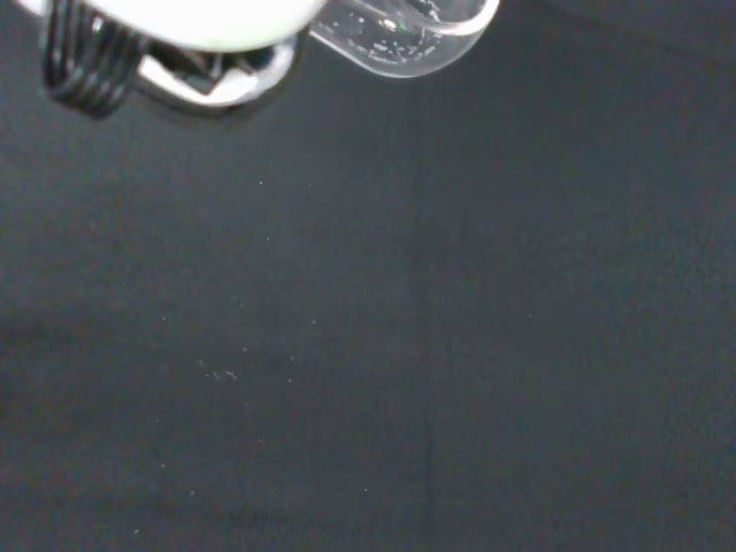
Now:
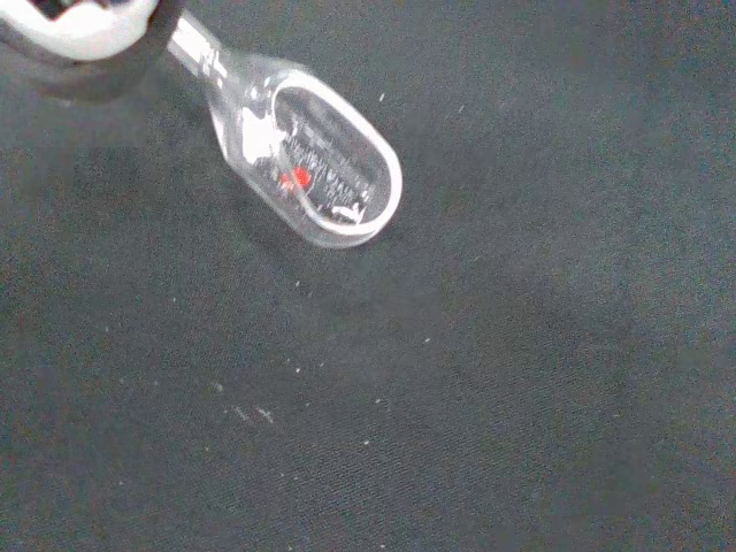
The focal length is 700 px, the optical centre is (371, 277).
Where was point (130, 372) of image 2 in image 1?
[148, 362]
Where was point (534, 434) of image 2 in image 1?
[382, 364]
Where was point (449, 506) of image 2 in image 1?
[342, 408]
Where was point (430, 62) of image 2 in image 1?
[290, 152]
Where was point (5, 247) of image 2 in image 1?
[54, 300]
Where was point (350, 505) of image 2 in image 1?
[288, 416]
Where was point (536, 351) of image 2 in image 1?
[378, 319]
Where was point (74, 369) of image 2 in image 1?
[115, 365]
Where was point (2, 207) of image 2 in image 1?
[46, 275]
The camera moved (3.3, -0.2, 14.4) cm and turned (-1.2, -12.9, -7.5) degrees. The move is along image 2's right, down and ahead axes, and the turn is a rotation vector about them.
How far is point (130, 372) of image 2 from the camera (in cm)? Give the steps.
In image 1: (148, 362)
Lens distortion: small
Corrected for the turn = (148, 362) rotated by (1.2, 12.9, 7.5) degrees = (305, 325)
Parallax in x = 305 - 130 = 175 px
Pixels from centre = 305 - 371 = -66 px
Depth = (focal length * move right - pixels from centre * move ahead) / parallax = (700 * 3.3 - (-66) * 14.4) / 175 = (2310 - (-950.4)) / 175 = 3260.4 / 175 = 18.6 cm
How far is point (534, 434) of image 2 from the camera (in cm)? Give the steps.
In image 1: (382, 364)
Lens distortion: small
Corrected for the turn = (382, 364) rotated by (1.2, 12.9, 7.5) degrees = (531, 363)
Parallax in y = 363 - 434 = -71 px
Pixels from centre = 363 - 277 = 86 px
Depth = (focal length * move down - pixels from centre * move ahead) / parallax = (700 * (-0.2) - 86 * 14.4) / (-71) = (-140 - 1238.4) / (-71) = -1378.4 / (-71) = 19.4 cm
